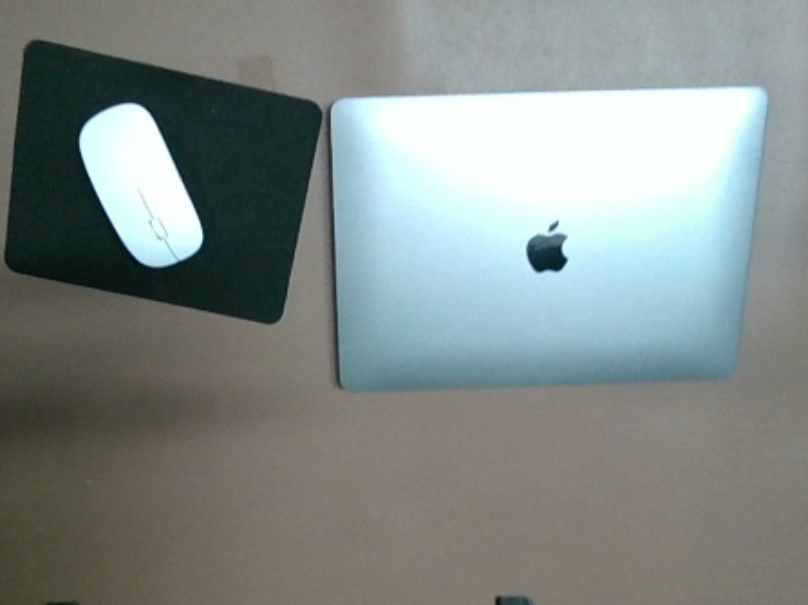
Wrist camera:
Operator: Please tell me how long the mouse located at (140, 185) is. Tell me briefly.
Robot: Roughly 0.111 m.
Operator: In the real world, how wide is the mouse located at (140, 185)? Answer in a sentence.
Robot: I'd estimate 0.057 m.
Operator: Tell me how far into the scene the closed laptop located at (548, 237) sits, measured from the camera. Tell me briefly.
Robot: Roughly 0.504 m.
